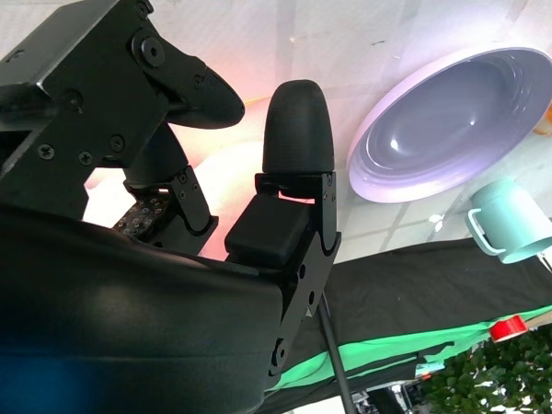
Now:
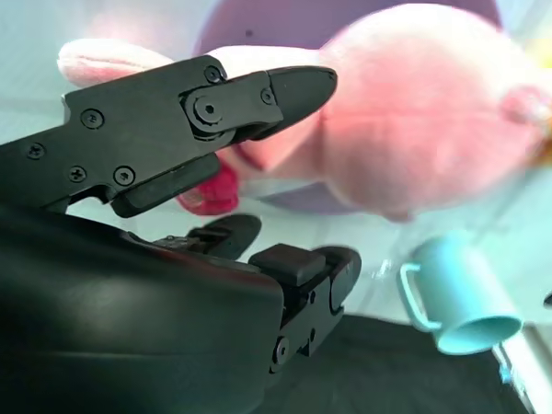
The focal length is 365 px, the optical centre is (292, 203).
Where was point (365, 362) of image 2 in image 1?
[417, 267]
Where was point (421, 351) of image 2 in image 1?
[459, 247]
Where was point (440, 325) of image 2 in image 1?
[503, 250]
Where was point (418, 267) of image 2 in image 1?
[479, 209]
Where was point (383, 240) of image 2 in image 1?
[450, 196]
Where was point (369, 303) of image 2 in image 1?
[435, 235]
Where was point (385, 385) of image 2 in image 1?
[436, 281]
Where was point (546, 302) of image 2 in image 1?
out of view
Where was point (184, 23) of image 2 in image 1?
[336, 118]
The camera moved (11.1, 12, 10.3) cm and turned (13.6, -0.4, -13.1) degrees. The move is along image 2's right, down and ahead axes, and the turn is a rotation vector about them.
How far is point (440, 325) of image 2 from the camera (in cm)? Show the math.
In image 1: (503, 250)
Lens distortion: small
Corrected for the turn = (503, 250) rotated by (-13.6, 0.4, 13.1) degrees = (495, 395)
Parallax in y = 395 - 325 = 70 px
Pixels from centre = 395 - 203 = 192 px
Depth = (focal length * move down - pixels from centre * move ahead) / parallax = (365 * 12 - 192 * 10.3) / 70 = (4380 - 1977.6) / 70 = 2402.4 / 70 = 34.3 cm
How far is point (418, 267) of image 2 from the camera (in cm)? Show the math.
In image 1: (479, 209)
Lens distortion: small
Corrected for the turn = (479, 209) rotated by (-13.6, 0.4, 13.1) degrees = (474, 343)
Parallax in y = 343 - 267 = 76 px
Pixels from centre = 343 - 203 = 140 px
Depth = (focal length * move down - pixels from centre * move ahead) / parallax = (365 * 12 - 140 * 10.3) / 76 = (4380 - 1442) / 76 = 2938 / 76 = 38.7 cm
